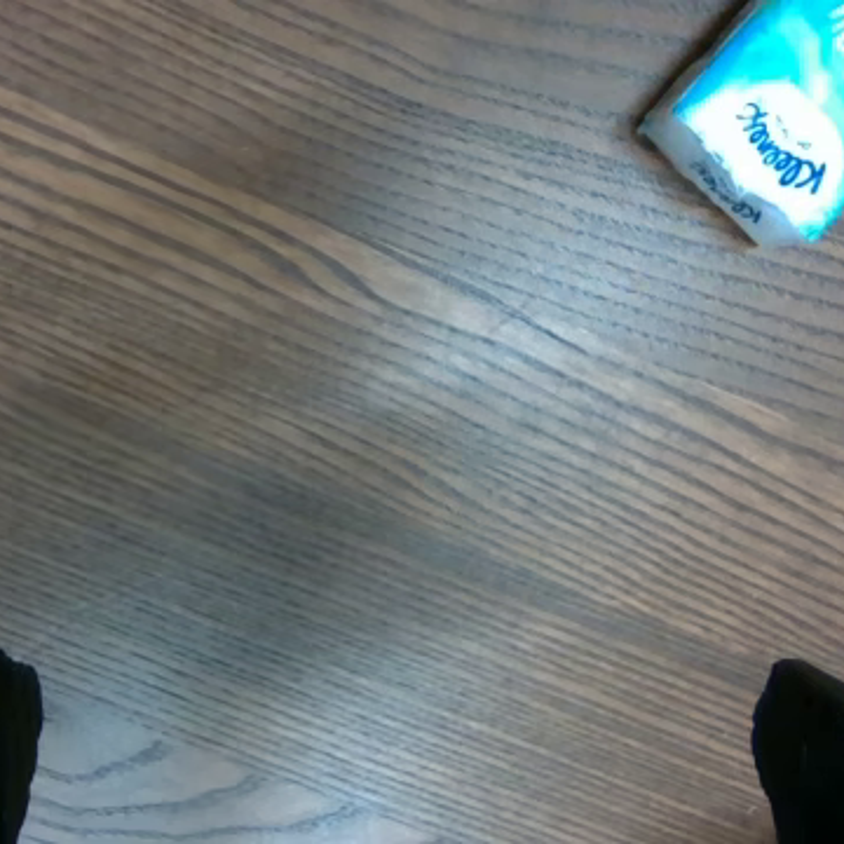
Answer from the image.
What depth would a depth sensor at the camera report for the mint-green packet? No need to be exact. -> 188 millimetres
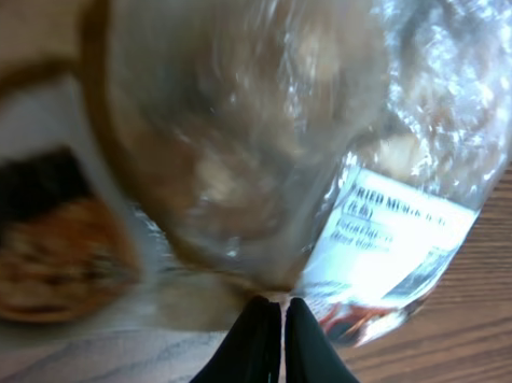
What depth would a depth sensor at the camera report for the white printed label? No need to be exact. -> 119 millimetres
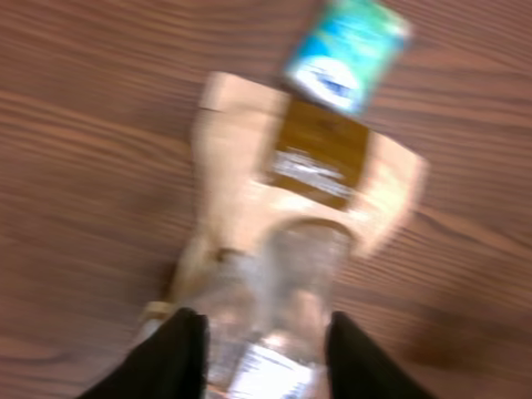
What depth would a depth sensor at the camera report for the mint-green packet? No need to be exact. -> 229 millimetres
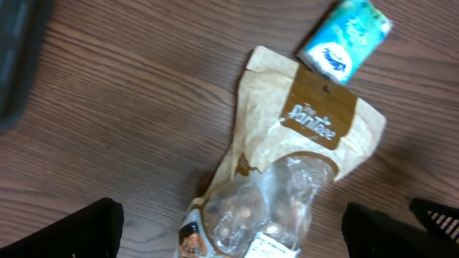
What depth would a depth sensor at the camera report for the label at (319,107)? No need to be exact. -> 207 millimetres
